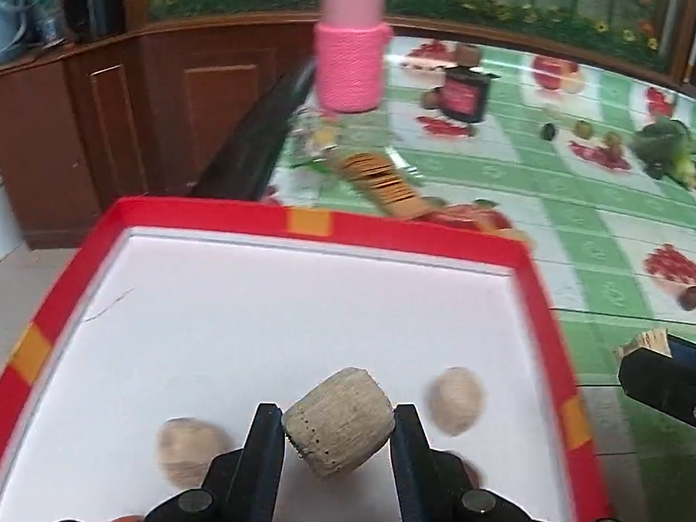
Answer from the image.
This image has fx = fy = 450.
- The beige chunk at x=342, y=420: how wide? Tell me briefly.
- The breadth of the beige chunk at x=342, y=420 is about 2.6cm.
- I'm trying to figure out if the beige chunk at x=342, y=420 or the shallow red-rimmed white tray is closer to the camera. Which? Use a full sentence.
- The beige chunk at x=342, y=420 and the shallow red-rimmed white tray differ in depth, and the closer of them is the beige chunk.
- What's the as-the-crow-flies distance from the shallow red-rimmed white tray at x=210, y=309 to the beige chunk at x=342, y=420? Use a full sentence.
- From the shallow red-rimmed white tray at x=210, y=309 to the beige chunk at x=342, y=420 it is 14.6cm.
